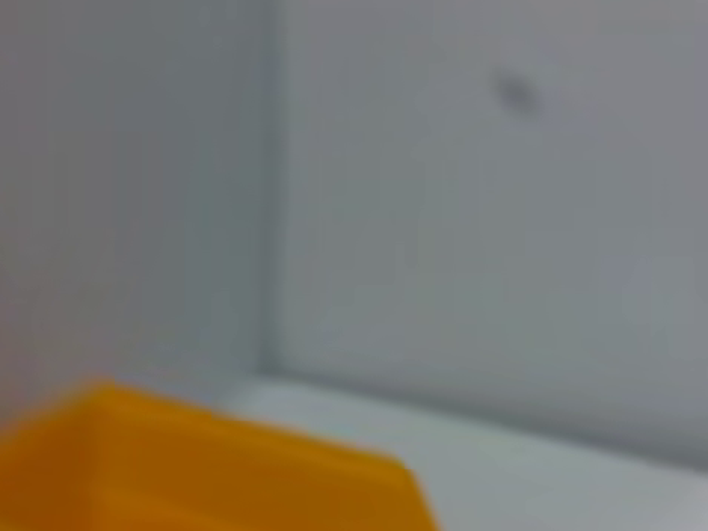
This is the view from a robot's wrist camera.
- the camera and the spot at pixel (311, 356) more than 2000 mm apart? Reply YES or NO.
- NO
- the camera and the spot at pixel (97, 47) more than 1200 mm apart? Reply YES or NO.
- NO
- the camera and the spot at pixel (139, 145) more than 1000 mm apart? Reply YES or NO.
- NO
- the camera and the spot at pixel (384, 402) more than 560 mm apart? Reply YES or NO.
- YES
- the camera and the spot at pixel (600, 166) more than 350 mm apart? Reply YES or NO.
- YES
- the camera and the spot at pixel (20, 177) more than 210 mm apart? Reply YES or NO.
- YES
